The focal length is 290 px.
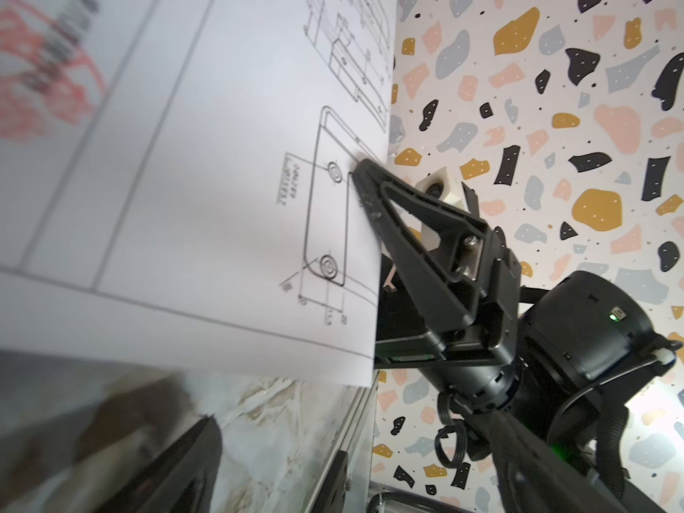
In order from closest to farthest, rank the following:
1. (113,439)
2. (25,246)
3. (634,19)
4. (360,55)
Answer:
(25,246), (113,439), (360,55), (634,19)

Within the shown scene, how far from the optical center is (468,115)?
0.42 meters

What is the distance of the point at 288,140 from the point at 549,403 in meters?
0.22

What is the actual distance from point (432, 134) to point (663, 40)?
0.29m

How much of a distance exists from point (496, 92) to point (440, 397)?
410mm

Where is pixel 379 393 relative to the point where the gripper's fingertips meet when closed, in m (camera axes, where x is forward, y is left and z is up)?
(0.429, -0.067, -0.186)

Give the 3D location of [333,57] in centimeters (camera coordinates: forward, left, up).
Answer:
(13.5, 0.4, 8.4)

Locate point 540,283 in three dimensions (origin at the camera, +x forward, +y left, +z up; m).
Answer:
(0.426, -0.308, -0.040)

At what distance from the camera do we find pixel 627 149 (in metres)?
0.37

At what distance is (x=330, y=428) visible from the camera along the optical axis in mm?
262

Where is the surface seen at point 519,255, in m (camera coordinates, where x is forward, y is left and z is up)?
(0.429, -0.275, 0.001)

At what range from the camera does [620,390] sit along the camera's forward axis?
0.16 metres

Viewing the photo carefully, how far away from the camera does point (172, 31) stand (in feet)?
0.24

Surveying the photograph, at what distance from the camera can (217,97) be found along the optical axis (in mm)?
80

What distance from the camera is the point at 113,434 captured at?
0.08 metres

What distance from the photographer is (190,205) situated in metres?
0.07

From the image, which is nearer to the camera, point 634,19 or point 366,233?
point 366,233

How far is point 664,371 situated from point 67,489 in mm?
275

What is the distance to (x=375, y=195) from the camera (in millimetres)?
127

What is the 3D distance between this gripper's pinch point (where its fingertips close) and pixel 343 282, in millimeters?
50

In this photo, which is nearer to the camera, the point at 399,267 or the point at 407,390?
the point at 399,267

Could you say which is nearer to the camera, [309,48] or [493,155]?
[309,48]

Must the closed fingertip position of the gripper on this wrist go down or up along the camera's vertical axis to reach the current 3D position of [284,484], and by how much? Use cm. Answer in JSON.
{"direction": "down", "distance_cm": 8.4}

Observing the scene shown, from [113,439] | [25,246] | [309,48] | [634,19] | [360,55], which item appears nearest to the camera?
[25,246]

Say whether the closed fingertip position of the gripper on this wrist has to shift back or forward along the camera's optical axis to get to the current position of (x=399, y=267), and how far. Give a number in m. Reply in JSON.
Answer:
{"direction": "forward", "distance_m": 0.037}

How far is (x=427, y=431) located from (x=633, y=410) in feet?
1.06

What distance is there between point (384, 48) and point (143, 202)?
17.6 centimetres
